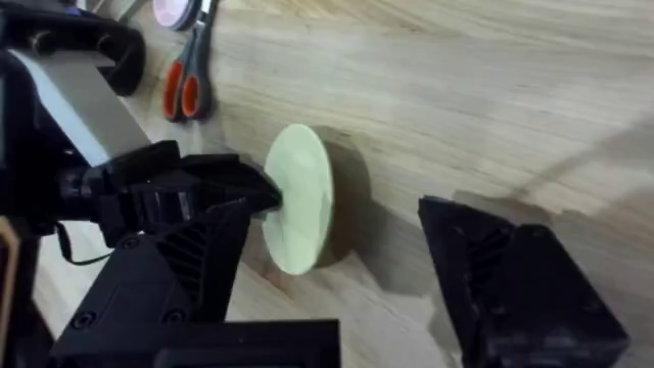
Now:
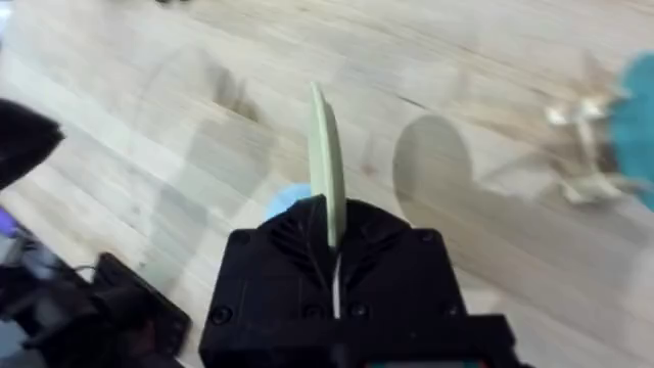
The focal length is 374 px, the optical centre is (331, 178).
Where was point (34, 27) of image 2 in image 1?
hidden
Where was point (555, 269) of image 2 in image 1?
out of view
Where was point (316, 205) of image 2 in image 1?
on the gripper
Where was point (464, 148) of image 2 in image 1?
out of view
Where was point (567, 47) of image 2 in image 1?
out of view
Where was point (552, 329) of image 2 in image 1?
out of view
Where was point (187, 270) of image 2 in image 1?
out of view
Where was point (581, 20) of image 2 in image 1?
out of view
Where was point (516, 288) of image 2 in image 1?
out of view
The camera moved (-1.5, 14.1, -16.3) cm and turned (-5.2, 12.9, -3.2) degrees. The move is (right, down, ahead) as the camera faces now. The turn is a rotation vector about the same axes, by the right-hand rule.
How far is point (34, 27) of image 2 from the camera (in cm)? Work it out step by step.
In image 1: hidden, so can't triangulate
Depth by eye ≈ 67.3 cm
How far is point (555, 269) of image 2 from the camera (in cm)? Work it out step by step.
In image 1: out of view, so can't triangulate
Depth by eye ≈ 33.8 cm
